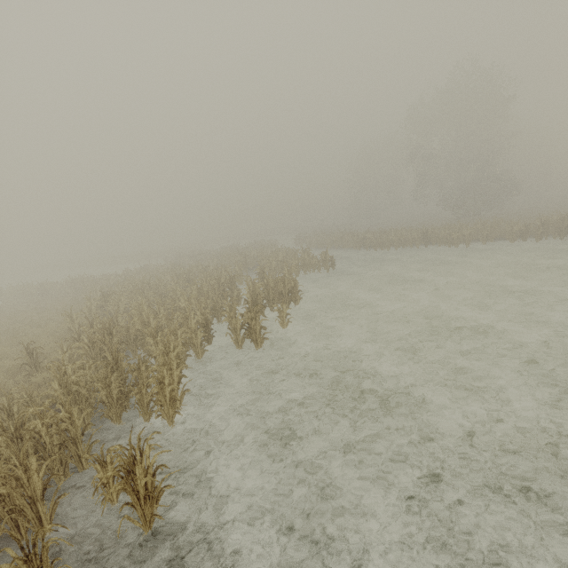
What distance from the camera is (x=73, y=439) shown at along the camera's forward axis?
19.3 feet

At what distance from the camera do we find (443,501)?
4703 millimetres

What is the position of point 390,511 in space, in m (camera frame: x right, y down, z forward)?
(1.75, 3.73, 4.66)

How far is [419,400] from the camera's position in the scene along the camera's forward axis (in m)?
7.13

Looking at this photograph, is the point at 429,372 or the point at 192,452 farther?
the point at 429,372

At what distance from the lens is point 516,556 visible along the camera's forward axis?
3889mm

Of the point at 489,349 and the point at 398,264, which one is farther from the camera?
the point at 398,264

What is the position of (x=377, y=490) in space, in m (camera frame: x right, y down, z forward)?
(1.66, 3.65, 5.03)

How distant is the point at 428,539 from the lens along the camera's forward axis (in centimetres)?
421

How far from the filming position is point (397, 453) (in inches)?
225

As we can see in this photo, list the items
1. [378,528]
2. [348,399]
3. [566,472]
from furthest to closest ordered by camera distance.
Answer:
[348,399], [566,472], [378,528]

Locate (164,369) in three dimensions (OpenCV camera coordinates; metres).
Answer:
(-2.92, 2.10, 6.95)

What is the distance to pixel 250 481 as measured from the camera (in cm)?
548

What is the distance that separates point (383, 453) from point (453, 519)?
58.6 inches

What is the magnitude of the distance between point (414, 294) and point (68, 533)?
14896mm

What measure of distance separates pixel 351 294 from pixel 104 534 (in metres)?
13.8

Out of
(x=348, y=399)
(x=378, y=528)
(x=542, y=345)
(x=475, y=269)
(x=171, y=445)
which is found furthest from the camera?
(x=475, y=269)

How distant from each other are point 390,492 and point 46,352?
47.5 ft

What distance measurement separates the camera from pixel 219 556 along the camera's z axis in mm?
4293

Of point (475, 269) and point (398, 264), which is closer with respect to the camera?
point (475, 269)

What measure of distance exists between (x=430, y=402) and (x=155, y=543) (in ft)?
20.7

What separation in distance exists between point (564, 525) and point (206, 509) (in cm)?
557
